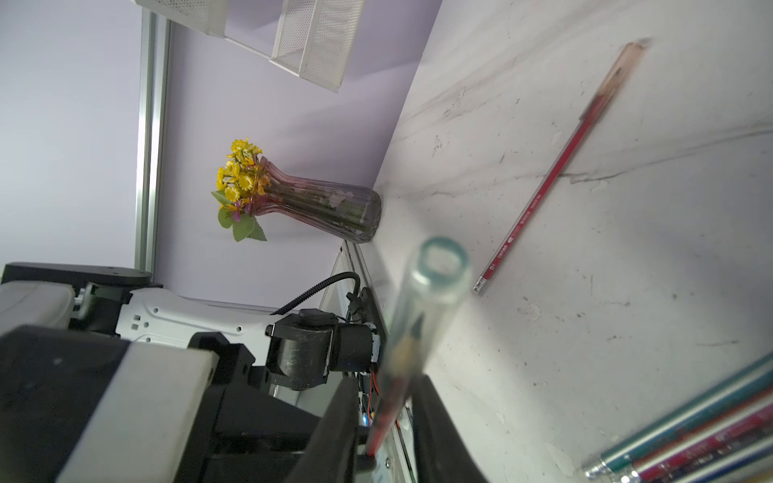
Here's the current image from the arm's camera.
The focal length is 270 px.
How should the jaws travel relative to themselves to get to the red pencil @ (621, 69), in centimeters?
15.9 cm right, 10.0 cm up and 14.7 cm forward in the hand's frame.
